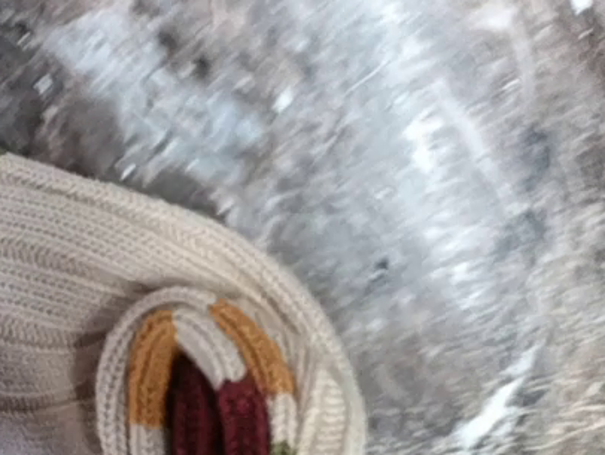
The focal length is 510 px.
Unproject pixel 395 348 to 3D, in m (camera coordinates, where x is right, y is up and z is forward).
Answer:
(0.018, -0.023, 0.096)

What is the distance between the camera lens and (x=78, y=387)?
0.232ft

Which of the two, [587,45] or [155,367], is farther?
[587,45]

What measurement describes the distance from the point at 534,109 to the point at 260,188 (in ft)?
0.18

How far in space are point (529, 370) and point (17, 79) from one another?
0.12 metres

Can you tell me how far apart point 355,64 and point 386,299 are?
4.2cm

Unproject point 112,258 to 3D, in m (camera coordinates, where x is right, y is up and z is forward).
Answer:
(-0.027, -0.004, 0.070)

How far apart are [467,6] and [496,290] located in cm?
5.4

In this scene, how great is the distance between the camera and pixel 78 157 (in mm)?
78

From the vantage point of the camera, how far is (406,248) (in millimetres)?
91

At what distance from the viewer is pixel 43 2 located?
0.234 feet

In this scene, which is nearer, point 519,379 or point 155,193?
point 155,193

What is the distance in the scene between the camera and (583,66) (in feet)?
0.29

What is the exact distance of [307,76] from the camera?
0.08m

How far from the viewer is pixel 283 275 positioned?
75mm

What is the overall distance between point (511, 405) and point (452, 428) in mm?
15

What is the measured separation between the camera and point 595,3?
85 mm

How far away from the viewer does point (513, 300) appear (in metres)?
0.10

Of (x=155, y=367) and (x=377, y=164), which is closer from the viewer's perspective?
(x=155, y=367)

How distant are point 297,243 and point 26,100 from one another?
0.05 meters

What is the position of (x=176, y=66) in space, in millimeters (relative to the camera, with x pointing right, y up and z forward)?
(-20, 26, 78)
